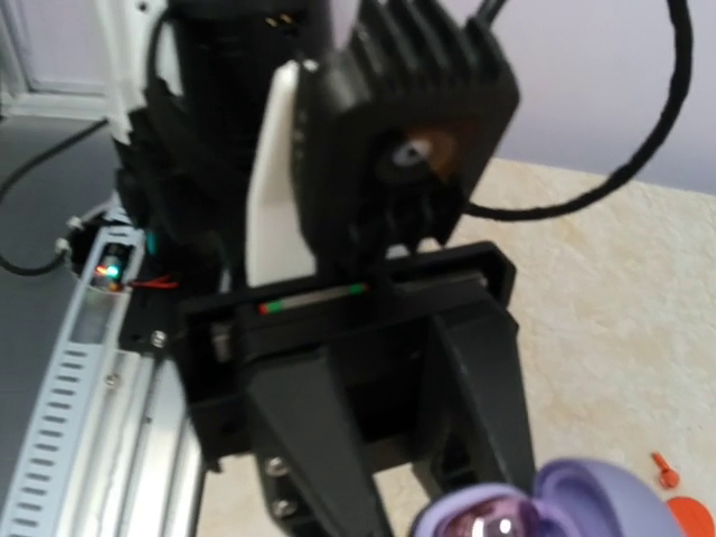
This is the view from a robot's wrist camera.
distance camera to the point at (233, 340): 5.6 in
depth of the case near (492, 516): 3.8 in
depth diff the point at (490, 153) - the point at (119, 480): -10.2 in
